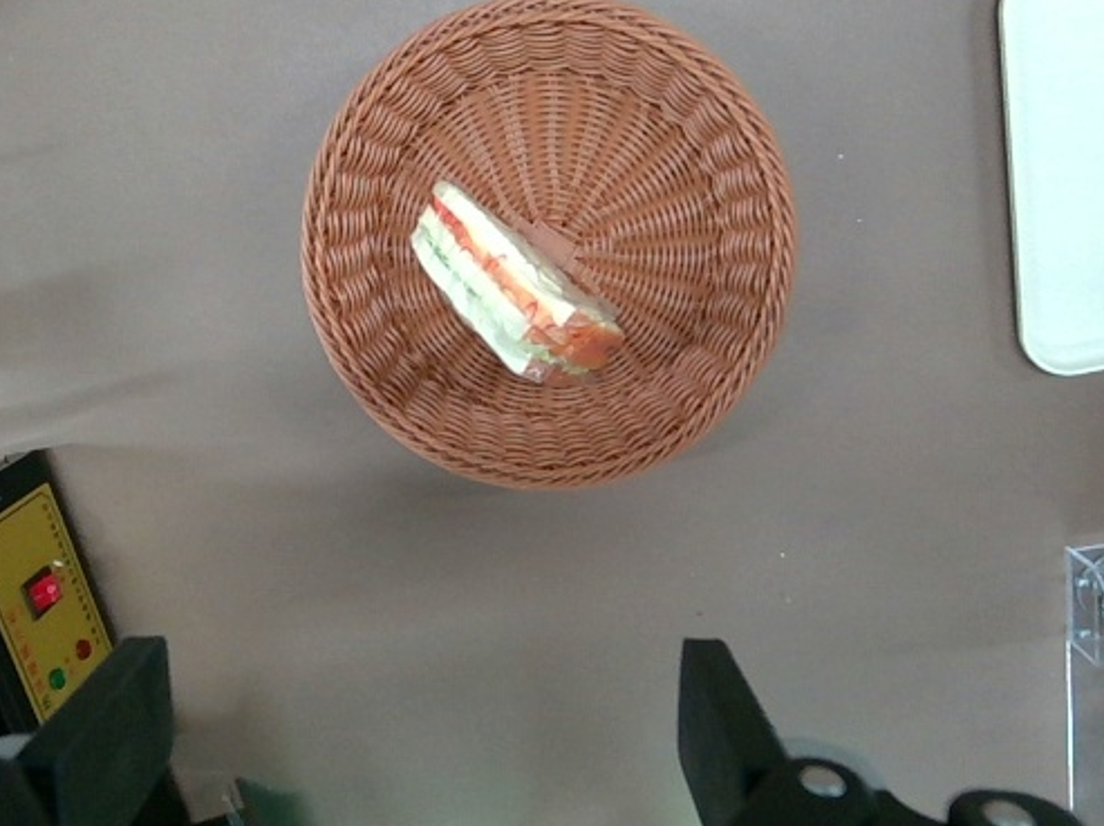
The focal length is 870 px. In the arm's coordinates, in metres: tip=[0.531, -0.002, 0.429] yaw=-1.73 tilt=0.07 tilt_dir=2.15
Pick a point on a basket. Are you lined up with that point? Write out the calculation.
Basket: at (592, 126)
Spot straight below the gripper: (500, 350)
Gap right in the picture ≈ 0.053 m
Gap up in the picture ≈ 0.121 m
Picture right, in the arm's axes = (cos(yaw), sin(yaw)) = (cos(-1.73), sin(-1.73)) = (-0.159, -0.987)
Picture up, in the arm's axes = (-sin(yaw), cos(yaw)) = (0.987, -0.159)
Move = gap right × picture right + gap up × picture up = 0.053 × (-0.159, -0.987) + 0.121 × (0.987, -0.159) = (0.111, -0.072) m
Goal = tip + move = (0.531, -0.002) + (0.111, -0.072) = (0.642, -0.074) m
Length of the move = √(0.111² + (-0.072)²) = 0.132 m
Lined up (within 0.02 m)? 0.132 ≥ 0.02, so no
